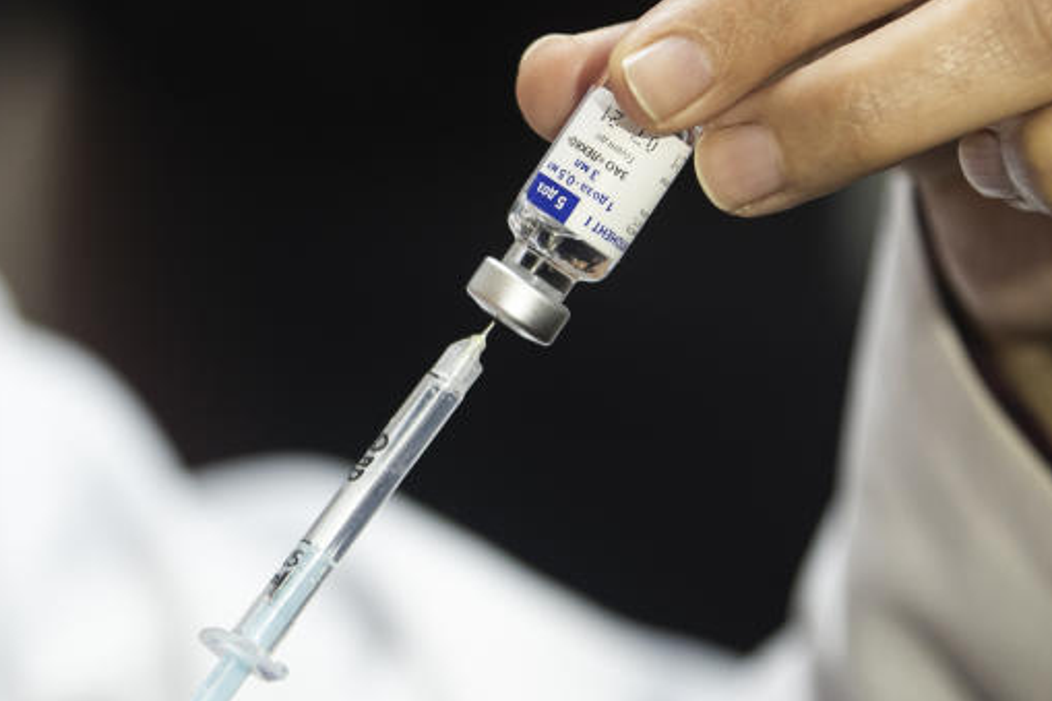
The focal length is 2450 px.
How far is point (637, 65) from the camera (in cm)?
29.7
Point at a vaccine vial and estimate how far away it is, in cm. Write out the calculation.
Pixel: (577, 216)
Edges: (501, 323), (639, 127)
Apparent span = √((639 - 501)² + (323 - 127)²) = 240 px
Actual span ≈ 3.1 cm
Depth = focal length · actual span / apparent span = 2450 · 3.1 / 240 = 31.6 cm
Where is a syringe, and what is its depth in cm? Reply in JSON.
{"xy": [339, 524], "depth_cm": 32.6}
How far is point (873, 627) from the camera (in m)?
0.40
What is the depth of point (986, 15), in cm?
29.8
